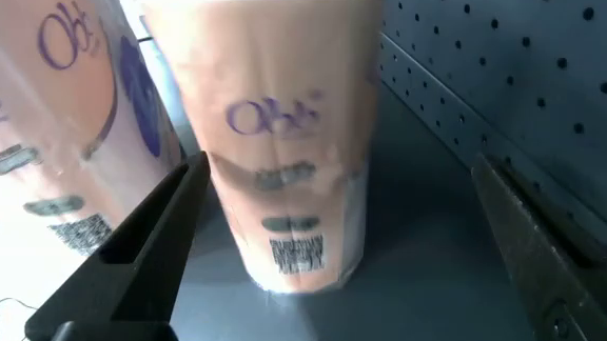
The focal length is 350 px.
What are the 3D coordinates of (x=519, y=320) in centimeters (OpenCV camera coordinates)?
(12.6, 8.8, 19.6)

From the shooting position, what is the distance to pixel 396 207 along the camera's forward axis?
0.840 feet

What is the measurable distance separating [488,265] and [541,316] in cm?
15.0

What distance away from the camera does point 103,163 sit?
6.82 inches

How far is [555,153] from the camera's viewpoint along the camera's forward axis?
0.646 feet

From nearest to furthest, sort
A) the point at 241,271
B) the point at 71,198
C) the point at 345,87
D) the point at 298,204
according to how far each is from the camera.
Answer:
the point at 345,87
the point at 298,204
the point at 71,198
the point at 241,271

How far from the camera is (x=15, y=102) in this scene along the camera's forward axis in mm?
134

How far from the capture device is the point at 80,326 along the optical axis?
62 mm

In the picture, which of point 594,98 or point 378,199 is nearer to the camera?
point 594,98

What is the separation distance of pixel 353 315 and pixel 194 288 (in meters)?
0.108

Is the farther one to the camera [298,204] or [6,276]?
[6,276]

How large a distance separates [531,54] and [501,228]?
14.2cm

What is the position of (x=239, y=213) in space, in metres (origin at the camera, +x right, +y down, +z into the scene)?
(-0.029, 0.019, 0.157)

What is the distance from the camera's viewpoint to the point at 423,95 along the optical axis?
1.003ft

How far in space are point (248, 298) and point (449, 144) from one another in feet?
0.660

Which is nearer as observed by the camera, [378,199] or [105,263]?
[105,263]

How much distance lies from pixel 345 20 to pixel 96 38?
0.138 meters

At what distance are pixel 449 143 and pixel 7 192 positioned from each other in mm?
290

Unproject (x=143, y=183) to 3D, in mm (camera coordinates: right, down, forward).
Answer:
(-92, 8, 203)

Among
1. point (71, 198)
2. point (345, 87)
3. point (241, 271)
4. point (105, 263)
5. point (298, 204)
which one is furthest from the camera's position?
point (241, 271)

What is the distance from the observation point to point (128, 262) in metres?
0.084

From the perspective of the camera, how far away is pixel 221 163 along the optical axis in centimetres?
13.1

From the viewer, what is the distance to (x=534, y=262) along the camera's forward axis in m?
0.086
